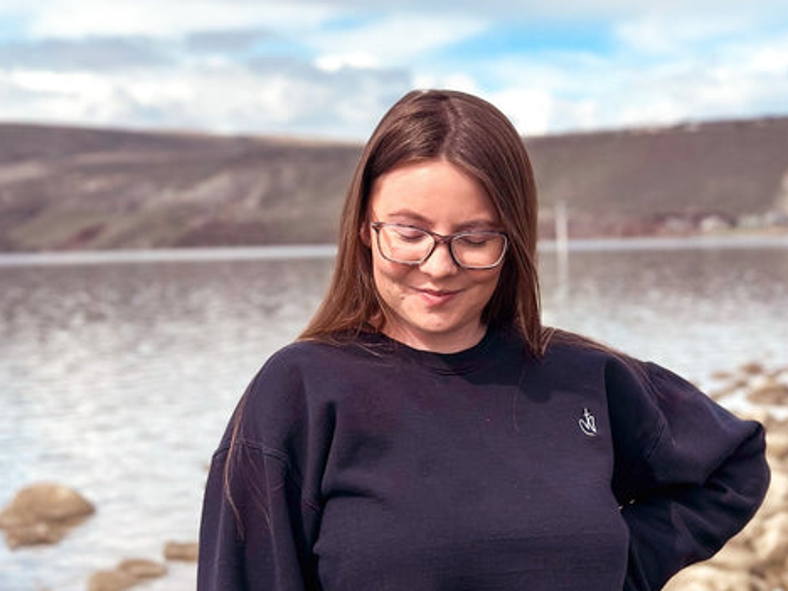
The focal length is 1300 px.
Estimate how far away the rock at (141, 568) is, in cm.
860.9
